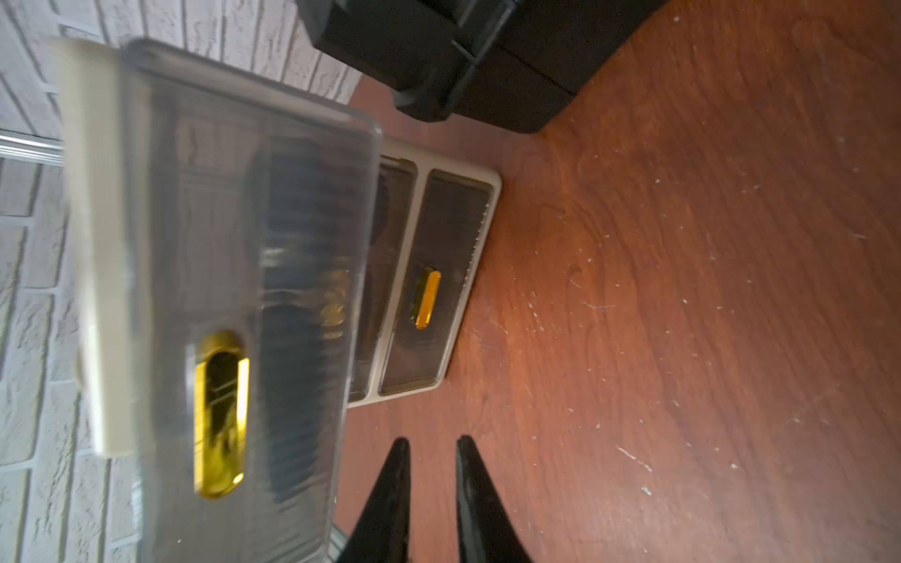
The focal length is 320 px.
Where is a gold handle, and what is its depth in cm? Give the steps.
Pixel: (223, 362)
Edge pixels: (218, 497), (223, 330)
Size in the image = sqrt((223 - 218)^2 + (497 - 330)^2) = 167 px
Physical size ≈ 5.2 cm
Distance from the camera = focal length * physical size / size in the image = 320 * 5.2 / 167 = 10.0 cm
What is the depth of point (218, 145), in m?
0.09
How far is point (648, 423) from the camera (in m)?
0.18
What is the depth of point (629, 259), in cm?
18.7
